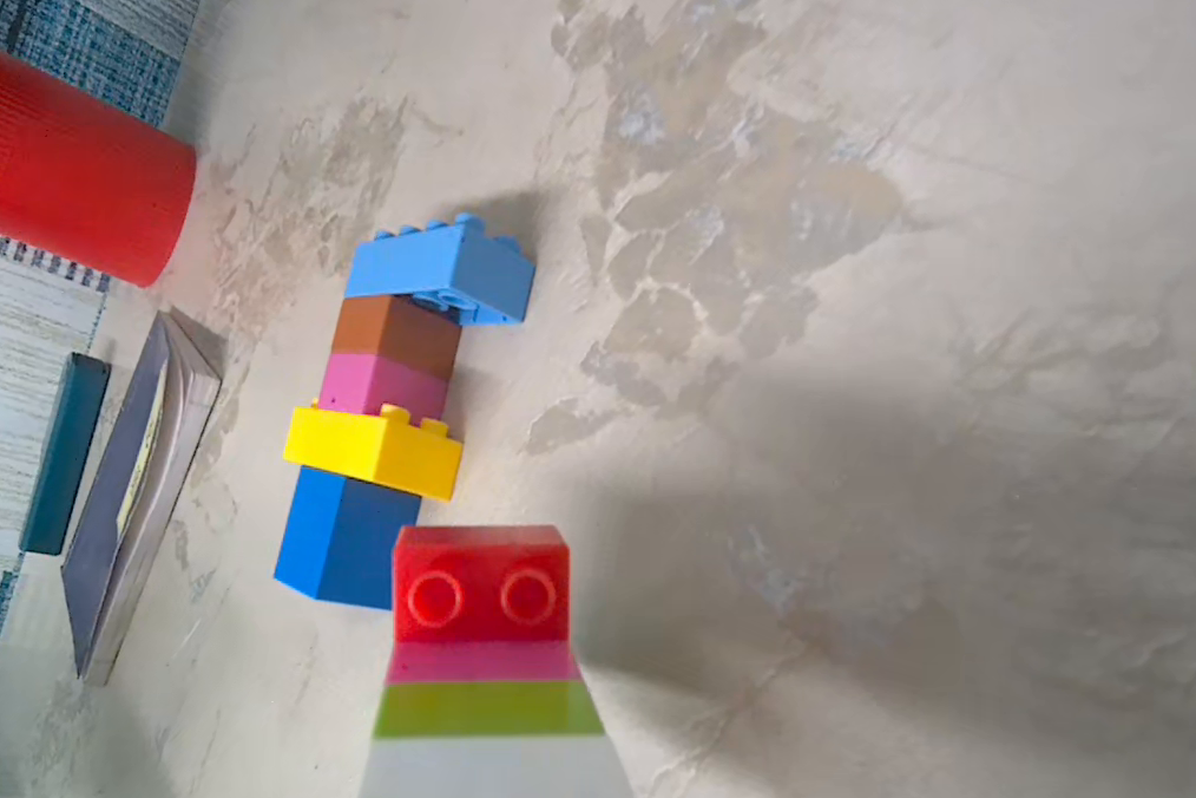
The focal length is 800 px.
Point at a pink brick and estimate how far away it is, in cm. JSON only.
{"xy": [366, 384], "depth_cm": 26.3}
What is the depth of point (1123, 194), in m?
0.145
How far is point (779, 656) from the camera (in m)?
0.172
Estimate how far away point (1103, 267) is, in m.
0.144
